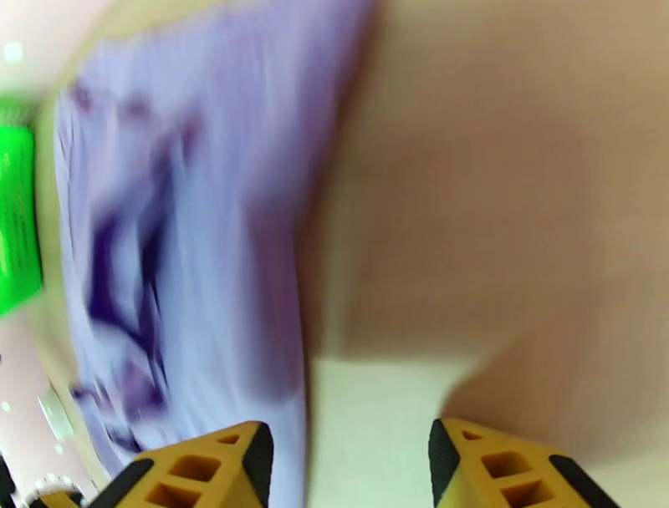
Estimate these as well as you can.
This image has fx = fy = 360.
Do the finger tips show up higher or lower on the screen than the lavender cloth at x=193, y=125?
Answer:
The finger tips are lower in the photo.
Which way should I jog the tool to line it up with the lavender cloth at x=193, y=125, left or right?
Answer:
Looks like left.
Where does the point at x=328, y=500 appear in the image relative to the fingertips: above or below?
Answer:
In the image, the point at x=328, y=500 is below the fingertips.
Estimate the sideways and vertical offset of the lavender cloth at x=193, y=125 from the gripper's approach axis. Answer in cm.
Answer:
It's 5.7 cm left and 7.8 cm up in the gripper's frame.
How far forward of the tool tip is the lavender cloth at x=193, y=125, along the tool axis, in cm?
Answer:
6.3 cm forward.
